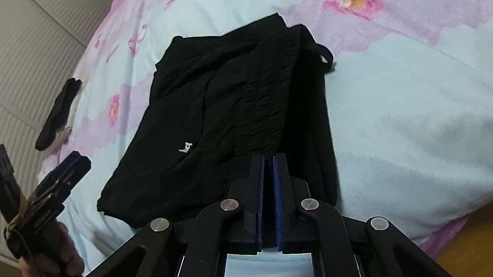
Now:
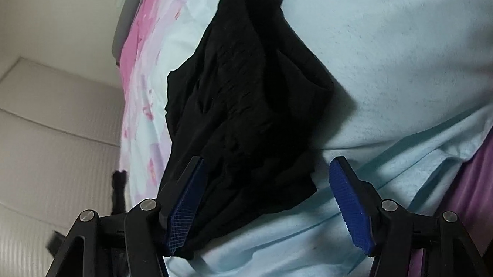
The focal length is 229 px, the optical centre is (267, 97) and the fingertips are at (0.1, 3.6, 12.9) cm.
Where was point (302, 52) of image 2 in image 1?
[327, 151]
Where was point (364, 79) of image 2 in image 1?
[359, 203]
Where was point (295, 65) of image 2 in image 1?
[317, 159]
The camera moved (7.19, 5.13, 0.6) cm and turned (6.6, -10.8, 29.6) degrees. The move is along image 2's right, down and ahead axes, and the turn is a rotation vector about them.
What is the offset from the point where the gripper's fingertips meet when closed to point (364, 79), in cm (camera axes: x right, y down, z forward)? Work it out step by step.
Same point in image 1: (359, 203)
Lens distortion: too large to triangulate
Depth ≈ 11.2 cm
Right of the camera ≈ 5.1 cm
Down from the camera ≈ -1.0 cm
From the fingertips = (right, down, depth) − fingertips = (5.1, -1.0, 11.2) − (0.1, 3.6, 12.9) = (5.0, -4.6, -1.7) cm
Is that point where the fingertips would close? no
